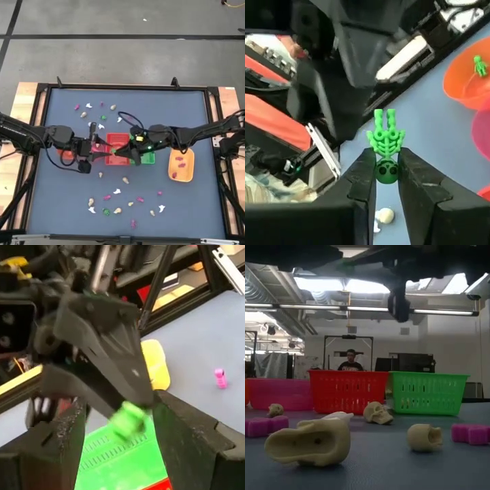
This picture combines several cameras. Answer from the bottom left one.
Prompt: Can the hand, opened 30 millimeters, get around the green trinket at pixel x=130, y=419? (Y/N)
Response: Y

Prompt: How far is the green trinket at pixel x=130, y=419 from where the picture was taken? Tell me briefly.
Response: The z-distance from the camera to the green trinket at pixel x=130, y=419 is 121 millimeters.

